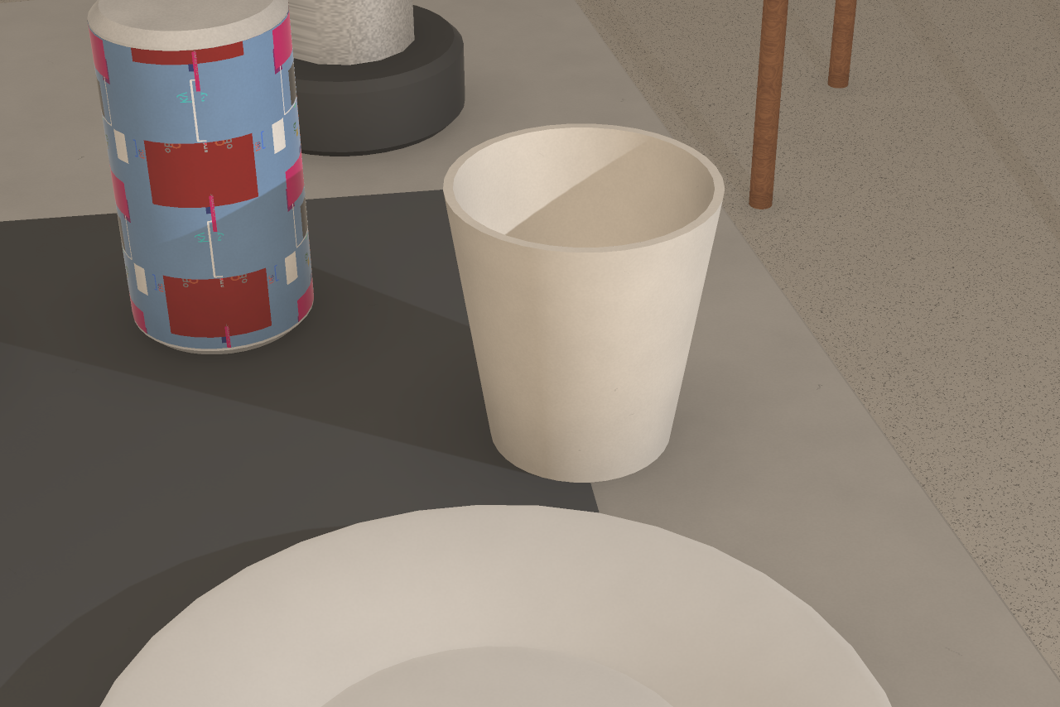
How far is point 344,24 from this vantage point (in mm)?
728

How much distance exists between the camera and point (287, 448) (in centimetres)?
56.0

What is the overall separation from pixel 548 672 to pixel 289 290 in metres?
0.200

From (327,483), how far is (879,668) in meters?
0.182

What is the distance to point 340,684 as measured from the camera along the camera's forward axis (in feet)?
1.511

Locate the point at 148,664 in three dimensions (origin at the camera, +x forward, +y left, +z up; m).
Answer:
(0.447, 0.100, -0.081)

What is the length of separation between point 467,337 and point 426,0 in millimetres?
335

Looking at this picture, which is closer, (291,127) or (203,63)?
(203,63)

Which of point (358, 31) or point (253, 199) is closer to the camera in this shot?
point (253, 199)

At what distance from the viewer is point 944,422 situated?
1671mm

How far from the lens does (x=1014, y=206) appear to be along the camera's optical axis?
2.048m

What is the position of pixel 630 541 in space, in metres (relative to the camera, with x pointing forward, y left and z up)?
(0.490, -0.029, -0.054)

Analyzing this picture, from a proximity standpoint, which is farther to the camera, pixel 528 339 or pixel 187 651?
pixel 528 339

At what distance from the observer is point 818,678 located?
1.460ft

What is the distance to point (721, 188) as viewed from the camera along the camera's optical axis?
51.6cm

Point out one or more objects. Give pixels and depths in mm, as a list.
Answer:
- can (205, 168): 564 mm

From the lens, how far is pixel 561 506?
53.3cm
